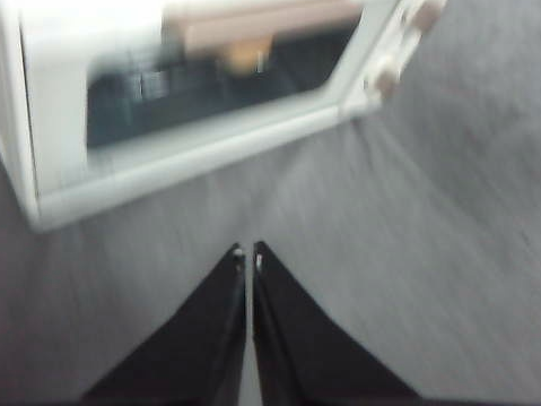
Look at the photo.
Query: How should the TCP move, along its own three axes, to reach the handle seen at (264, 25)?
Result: It's 9 millimetres right, 25 millimetres up and 201 millimetres forward.
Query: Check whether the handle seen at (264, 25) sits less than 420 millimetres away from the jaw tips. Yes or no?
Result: Yes
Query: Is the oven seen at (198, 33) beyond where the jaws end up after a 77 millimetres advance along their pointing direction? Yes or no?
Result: Yes
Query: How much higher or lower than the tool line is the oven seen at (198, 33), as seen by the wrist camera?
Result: Looks like 25 millimetres up.
